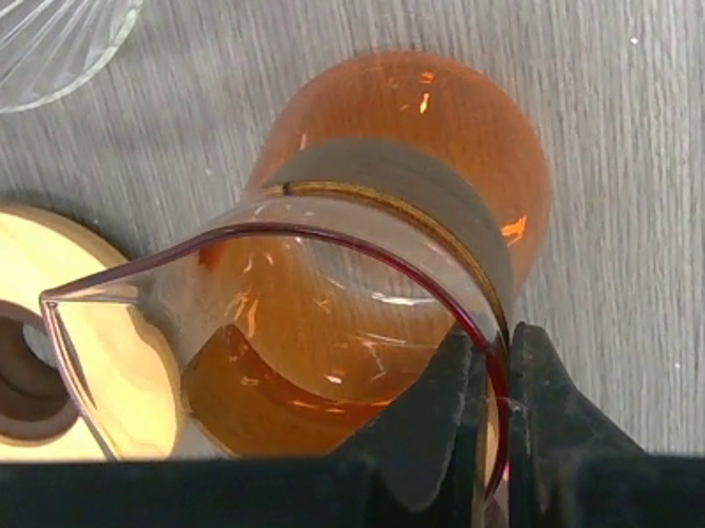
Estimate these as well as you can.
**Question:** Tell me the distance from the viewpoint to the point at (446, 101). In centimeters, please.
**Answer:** 21.7

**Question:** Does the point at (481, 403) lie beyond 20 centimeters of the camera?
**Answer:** No

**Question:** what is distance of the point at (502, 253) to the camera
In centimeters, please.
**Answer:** 16.0

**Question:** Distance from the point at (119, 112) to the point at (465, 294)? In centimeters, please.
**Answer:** 18.1

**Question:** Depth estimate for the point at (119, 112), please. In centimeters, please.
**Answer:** 27.7

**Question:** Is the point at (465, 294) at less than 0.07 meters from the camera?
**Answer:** No

